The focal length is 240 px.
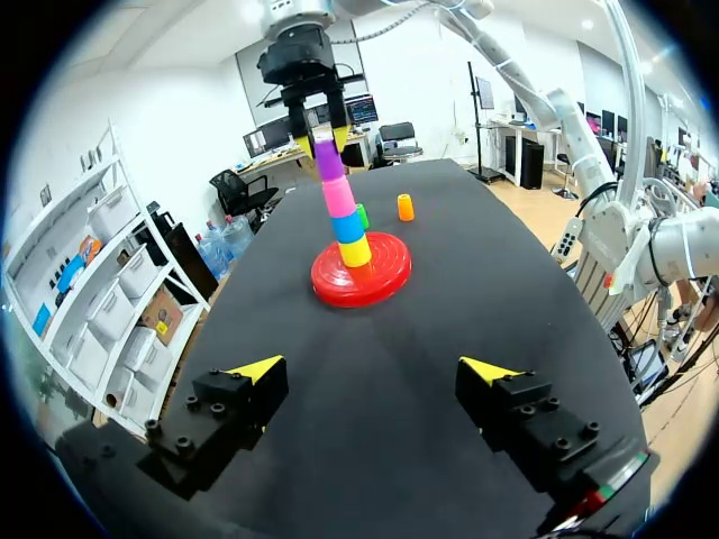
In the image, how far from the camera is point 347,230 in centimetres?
34.5

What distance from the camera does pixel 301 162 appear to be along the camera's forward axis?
85.22 inches

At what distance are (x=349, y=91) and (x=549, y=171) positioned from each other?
3.442 metres

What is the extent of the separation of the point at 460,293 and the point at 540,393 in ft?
0.875

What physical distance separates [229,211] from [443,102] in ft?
10.953

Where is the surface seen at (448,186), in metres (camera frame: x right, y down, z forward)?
(0.224, -0.251, 0.621)

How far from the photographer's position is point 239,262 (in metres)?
0.544

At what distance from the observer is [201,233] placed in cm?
209.1

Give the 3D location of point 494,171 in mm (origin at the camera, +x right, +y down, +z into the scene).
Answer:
(1756, -1460, 2789)

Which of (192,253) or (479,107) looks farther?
(479,107)

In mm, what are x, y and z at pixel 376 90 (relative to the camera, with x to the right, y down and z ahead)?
(92, -2694, 2697)

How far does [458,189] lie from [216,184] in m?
2.593

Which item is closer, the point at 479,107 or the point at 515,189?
the point at 515,189

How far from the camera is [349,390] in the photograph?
0.248m

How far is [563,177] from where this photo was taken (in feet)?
8.464

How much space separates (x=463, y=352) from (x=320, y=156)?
0.304 metres

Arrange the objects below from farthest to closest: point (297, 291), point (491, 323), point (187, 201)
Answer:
point (187, 201) > point (297, 291) > point (491, 323)

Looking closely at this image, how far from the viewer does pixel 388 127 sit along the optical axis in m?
2.223

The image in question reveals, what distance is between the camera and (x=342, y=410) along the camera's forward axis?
9.04 inches

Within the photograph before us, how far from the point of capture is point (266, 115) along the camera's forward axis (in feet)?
9.441

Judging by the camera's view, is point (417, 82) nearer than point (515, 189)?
No

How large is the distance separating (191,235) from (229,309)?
2261 millimetres

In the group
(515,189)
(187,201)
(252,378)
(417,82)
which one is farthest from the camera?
(417,82)
